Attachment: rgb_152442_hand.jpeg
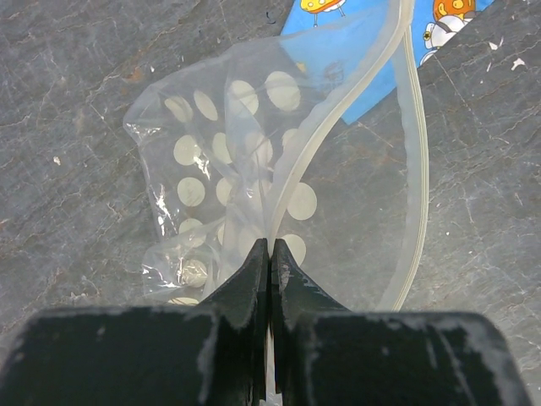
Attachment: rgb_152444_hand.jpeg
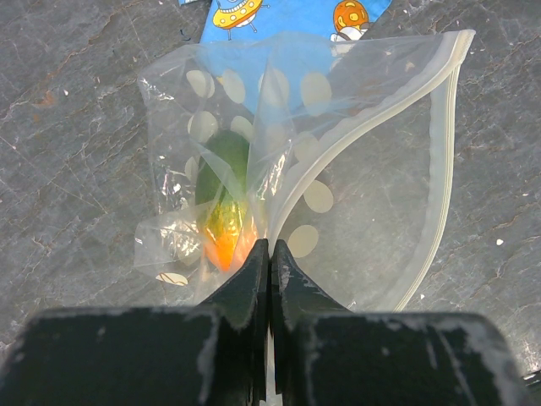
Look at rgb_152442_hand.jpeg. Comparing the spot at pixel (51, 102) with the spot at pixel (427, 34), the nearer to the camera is the spot at pixel (427, 34).
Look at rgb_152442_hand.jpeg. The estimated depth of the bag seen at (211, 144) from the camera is 326 mm.
